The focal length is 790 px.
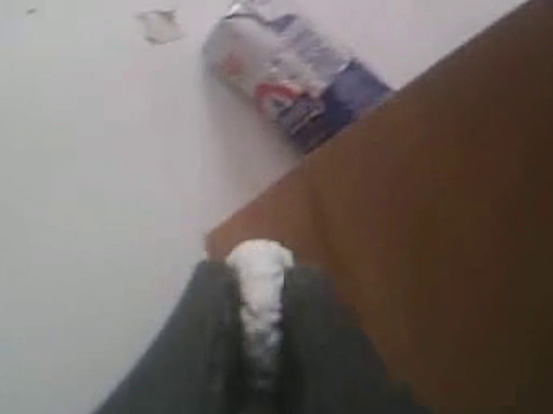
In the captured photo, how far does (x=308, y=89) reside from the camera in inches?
15.58

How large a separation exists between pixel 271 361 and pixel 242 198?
32.1 centimetres

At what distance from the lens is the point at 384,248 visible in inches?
9.68

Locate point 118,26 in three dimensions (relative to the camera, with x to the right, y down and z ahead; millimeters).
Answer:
(-86, -97, 420)

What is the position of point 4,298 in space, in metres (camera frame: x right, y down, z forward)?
(-0.125, 0.042, 0.370)

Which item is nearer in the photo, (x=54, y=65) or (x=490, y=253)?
(x=490, y=253)

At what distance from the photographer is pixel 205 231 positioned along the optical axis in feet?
1.347

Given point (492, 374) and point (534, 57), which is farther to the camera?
point (492, 374)

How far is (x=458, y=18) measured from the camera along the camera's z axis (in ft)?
1.650

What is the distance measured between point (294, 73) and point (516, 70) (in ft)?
0.750

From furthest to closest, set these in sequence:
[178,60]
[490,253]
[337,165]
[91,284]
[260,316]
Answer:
1. [178,60]
2. [91,284]
3. [337,165]
4. [490,253]
5. [260,316]

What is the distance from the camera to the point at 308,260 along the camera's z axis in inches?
11.69

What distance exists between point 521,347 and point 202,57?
27.5cm

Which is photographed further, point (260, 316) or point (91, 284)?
point (91, 284)

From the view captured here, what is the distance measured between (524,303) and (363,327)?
8.3 centimetres

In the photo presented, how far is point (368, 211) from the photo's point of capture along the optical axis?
24.8 cm

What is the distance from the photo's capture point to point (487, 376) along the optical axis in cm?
22.2

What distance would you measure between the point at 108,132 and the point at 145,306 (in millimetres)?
90

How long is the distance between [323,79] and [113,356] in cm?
16.7

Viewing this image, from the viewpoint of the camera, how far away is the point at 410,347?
25.2 centimetres

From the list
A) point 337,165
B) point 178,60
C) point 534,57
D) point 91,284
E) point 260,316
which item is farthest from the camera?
point 178,60

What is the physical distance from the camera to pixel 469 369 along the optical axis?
228 mm

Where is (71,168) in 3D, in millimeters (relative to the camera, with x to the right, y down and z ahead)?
(-102, -19, 394)
